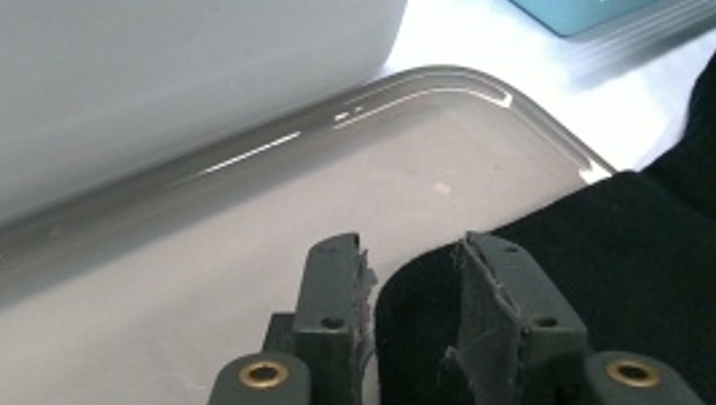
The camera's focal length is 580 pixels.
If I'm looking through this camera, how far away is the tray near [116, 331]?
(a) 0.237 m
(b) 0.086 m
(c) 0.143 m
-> c
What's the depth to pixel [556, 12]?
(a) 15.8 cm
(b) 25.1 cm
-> b
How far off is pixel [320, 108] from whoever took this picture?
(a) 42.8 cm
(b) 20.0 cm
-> b
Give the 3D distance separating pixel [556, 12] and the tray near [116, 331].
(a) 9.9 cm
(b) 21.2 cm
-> b
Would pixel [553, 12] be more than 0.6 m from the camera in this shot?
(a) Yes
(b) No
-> b
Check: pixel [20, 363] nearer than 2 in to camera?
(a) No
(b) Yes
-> a
